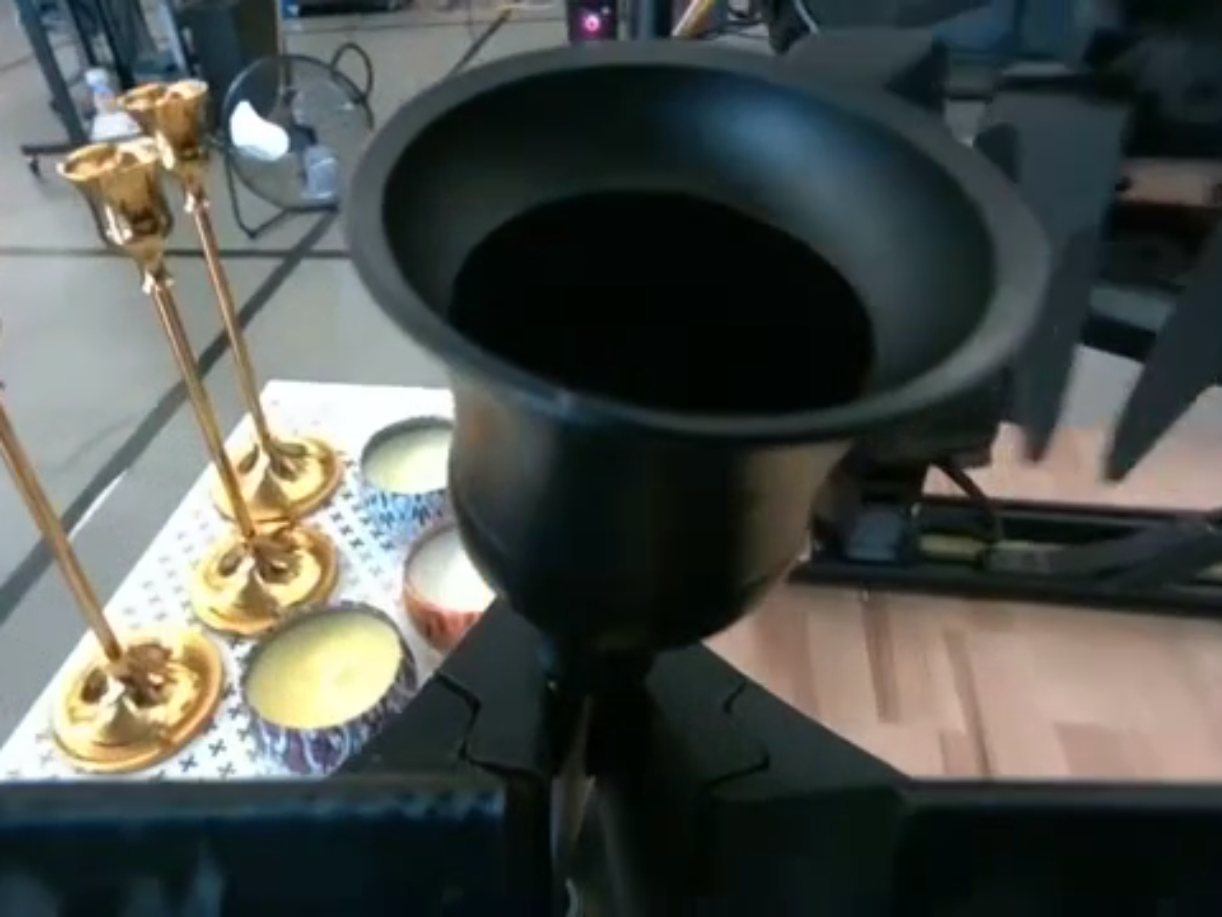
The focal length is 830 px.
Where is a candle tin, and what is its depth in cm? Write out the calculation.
Location: (311, 750)
Edge pixels: (258, 747), (388, 617)
Size in pixels = √((388 − 258)² + (747 − 617)²) = 184 px
Real size ≈ 6.2 cm
Distance from the camera = focal length × real size ÷ size in pixels = 830 × 6.2 ÷ 184 = 28.0 cm
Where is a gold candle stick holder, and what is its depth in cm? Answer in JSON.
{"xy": [141, 691], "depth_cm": 31.6}
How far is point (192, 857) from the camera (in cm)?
3.6
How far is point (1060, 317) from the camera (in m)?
0.179
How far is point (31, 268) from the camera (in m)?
3.050
